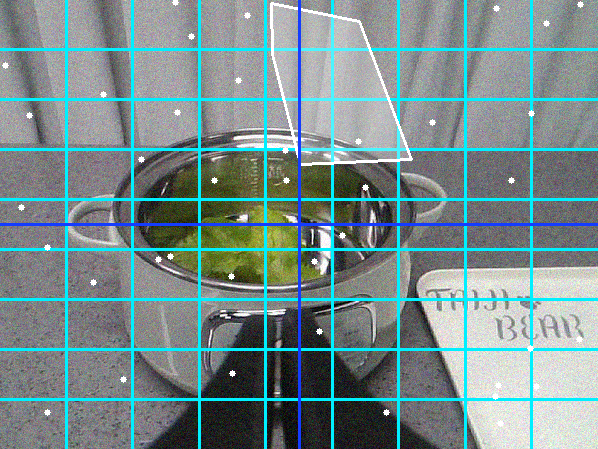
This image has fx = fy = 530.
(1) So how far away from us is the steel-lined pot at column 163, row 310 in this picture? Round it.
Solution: 14 inches.
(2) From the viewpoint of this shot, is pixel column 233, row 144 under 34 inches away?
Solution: Yes
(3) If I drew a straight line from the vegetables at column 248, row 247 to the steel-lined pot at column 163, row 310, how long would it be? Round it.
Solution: approx 5 inches
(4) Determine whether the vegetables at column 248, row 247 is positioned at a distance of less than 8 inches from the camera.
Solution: No
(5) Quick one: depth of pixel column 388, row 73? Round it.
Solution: 30 inches, roughly.
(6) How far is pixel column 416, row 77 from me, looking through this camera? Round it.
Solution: About 29 inches.
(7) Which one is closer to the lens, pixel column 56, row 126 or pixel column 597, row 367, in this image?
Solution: Pixel column 597, row 367 is closest.
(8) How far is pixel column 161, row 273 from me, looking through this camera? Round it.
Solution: I'd say 13 inches.
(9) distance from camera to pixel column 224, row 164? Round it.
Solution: Close to 20 inches.
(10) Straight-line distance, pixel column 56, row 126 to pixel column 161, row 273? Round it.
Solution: roughly 21 inches
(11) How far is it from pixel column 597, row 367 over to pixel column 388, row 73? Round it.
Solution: 18 inches
